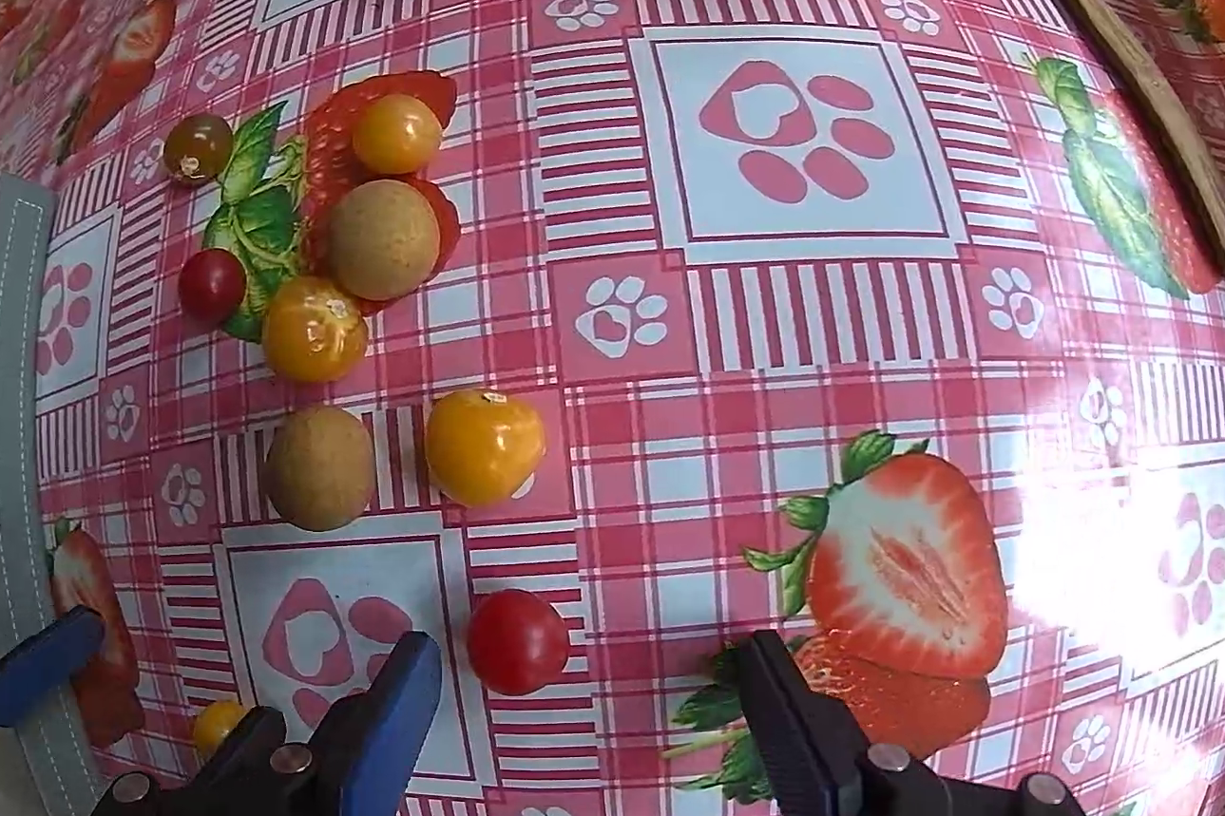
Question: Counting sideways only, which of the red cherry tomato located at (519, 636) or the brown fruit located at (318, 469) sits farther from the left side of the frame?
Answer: The red cherry tomato.

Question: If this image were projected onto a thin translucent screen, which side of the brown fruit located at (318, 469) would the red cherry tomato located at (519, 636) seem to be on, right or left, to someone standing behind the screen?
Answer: Left.

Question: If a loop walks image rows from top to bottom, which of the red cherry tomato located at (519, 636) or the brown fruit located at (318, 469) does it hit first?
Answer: The brown fruit.

